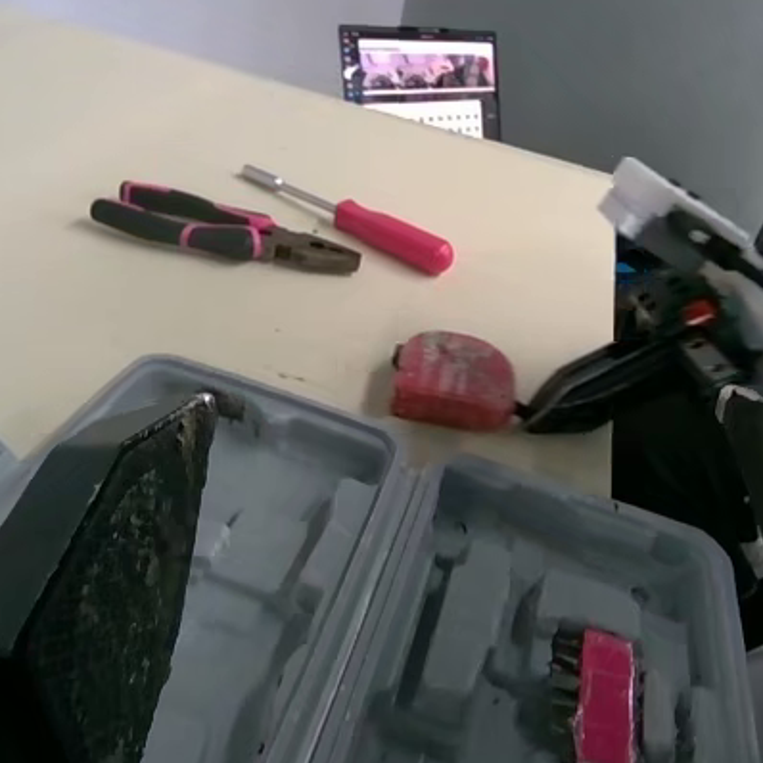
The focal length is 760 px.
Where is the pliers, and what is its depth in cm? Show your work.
Position in the image: (161, 215)
Opposite edges: (96, 200), (358, 258)
Apparent size = √((358 - 96)² + (258 - 200)²) = 268 px
Actual size ≈ 14.5 cm
Distance = focal length · actual size / apparent size = 760 · 14.5 / 268 = 41.1 cm
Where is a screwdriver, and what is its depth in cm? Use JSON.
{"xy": [384, 231], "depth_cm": 45.3}
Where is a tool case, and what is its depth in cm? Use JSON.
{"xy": [380, 601], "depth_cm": 23.3}
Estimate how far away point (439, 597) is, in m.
0.242
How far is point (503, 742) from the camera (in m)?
0.211
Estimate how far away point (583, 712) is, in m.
0.216
